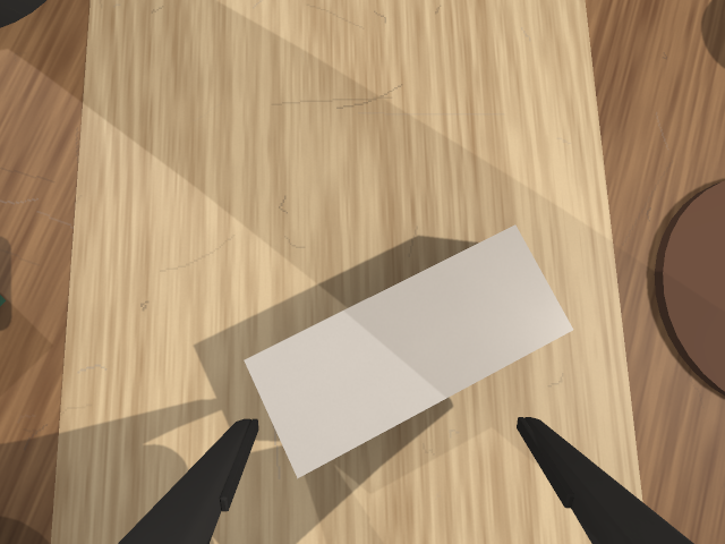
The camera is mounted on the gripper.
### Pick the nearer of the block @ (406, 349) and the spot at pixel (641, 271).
The block @ (406, 349).

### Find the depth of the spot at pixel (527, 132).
Approx. 15.2 centimetres.

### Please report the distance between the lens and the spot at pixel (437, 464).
Approx. 13.4 centimetres.

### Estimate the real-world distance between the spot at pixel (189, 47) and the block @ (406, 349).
Approx. 15.4 centimetres.

